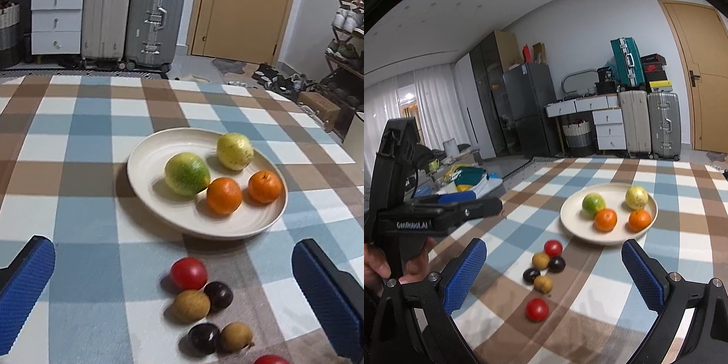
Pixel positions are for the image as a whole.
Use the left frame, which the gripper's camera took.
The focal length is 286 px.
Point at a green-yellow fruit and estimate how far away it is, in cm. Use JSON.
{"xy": [186, 174], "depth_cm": 30.7}
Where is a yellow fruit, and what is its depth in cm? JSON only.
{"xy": [235, 151], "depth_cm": 36.4}
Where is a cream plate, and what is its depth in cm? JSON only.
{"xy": [152, 153], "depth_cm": 37.8}
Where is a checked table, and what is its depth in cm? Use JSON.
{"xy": [89, 125], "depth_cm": 43.5}
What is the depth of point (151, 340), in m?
0.19
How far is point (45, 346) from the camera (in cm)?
16.8
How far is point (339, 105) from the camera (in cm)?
157.4
